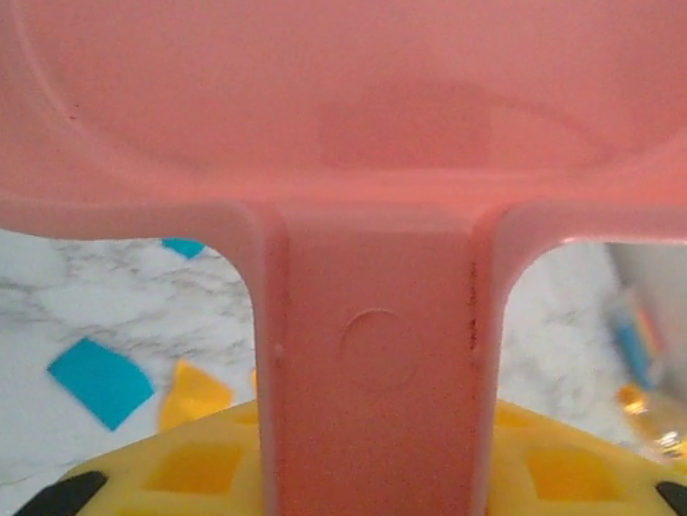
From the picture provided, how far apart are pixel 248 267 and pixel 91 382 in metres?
0.337

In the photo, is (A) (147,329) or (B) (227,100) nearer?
(B) (227,100)

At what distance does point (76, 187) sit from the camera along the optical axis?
0.239ft

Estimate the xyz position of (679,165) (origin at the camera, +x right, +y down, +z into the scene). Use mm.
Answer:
(50, -14, 77)

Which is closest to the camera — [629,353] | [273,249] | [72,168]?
[273,249]

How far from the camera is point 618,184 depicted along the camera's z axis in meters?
0.077

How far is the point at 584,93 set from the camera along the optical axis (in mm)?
84

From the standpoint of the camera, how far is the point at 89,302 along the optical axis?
0.362 meters

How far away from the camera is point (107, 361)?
0.356 m

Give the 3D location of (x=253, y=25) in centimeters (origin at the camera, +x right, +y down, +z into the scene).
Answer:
(-1.5, -3.8, 9.0)

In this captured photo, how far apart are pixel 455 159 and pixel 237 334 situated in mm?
345

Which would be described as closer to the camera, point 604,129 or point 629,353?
point 604,129

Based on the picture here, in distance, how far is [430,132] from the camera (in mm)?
89

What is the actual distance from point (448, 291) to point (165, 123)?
6.1 centimetres

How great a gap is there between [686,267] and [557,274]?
0.195 m

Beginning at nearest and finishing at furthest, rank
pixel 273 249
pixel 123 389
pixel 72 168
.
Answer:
1. pixel 273 249
2. pixel 72 168
3. pixel 123 389

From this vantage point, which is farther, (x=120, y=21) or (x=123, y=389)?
(x=123, y=389)

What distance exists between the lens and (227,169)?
92mm

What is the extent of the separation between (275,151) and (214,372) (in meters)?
0.328

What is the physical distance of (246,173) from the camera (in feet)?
0.300

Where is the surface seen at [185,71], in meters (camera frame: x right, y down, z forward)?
(-0.026, -0.031, 0.092)

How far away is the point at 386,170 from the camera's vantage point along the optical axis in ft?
0.295

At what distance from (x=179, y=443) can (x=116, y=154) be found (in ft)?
0.161
